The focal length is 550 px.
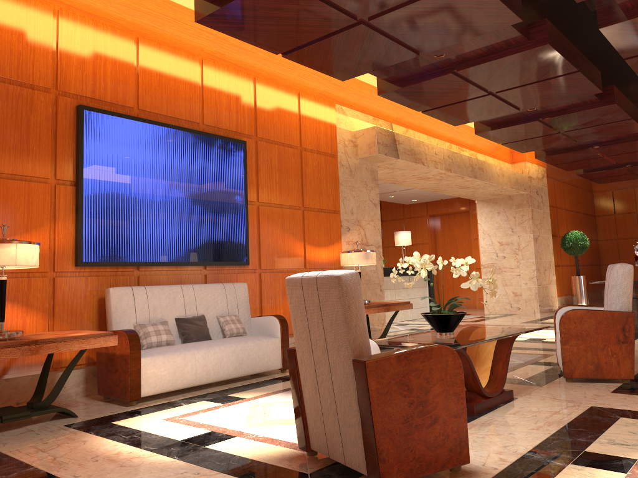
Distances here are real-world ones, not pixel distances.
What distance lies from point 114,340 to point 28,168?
169 cm

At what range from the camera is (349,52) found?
18.9 feet

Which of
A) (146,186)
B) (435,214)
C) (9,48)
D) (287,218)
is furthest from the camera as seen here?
(435,214)

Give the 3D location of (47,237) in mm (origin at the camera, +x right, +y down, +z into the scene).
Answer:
(-2298, 173, 4665)

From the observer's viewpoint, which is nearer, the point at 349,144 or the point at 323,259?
the point at 323,259

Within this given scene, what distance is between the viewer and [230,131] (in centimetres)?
640

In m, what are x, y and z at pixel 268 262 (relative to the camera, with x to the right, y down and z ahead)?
(-0.60, 0.55, 6.61)

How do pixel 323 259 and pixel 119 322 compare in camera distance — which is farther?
pixel 323 259

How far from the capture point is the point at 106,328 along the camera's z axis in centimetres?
498

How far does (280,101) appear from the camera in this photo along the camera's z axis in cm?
707

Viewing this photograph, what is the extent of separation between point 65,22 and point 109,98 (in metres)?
0.74

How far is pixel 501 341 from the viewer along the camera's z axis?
4.20m

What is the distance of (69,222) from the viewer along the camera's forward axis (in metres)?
4.83

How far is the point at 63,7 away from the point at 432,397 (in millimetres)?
4673

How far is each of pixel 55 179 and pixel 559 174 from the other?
14278mm

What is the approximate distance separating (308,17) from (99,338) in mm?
3217

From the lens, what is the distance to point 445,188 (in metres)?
11.5

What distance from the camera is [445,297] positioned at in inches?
621

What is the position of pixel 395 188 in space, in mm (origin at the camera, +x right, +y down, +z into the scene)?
(1750, -639, 12558)

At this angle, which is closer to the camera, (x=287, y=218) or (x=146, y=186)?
(x=146, y=186)

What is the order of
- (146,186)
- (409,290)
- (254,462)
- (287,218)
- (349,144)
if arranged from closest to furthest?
(254,462), (146,186), (287,218), (349,144), (409,290)

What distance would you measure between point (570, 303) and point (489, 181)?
635 centimetres

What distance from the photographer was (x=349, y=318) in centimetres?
245
